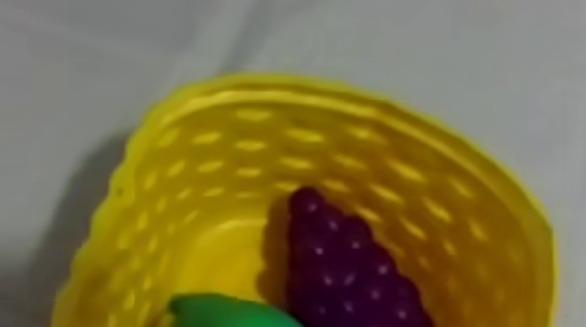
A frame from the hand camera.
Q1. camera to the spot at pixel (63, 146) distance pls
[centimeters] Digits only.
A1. 35.9

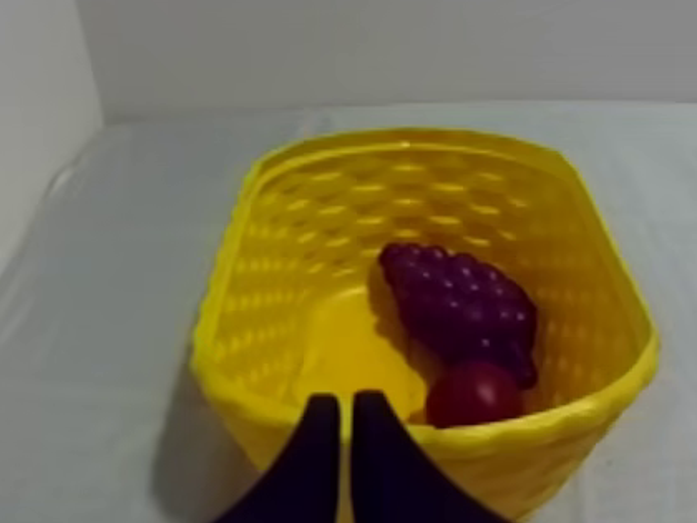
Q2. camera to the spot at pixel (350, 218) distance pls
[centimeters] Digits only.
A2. 41.3

